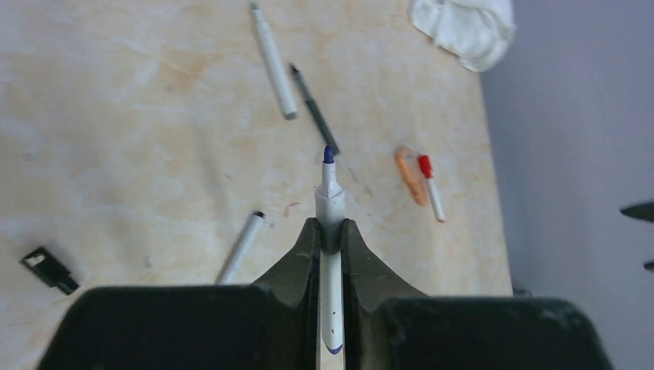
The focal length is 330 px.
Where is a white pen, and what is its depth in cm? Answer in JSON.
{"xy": [330, 193], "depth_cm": 13.7}
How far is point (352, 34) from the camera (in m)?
0.402
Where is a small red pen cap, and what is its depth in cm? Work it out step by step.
Location: (423, 159)
Edges: (421, 155), (429, 178)
Size in pixels = √((429 - 421)² + (178 - 155)²) = 24 px
Real size ≈ 3.6 cm
Distance = focal length × real size / size in pixels = 330 × 3.6 / 24 = 49.5 cm
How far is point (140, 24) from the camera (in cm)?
25.1
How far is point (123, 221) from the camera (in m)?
0.236
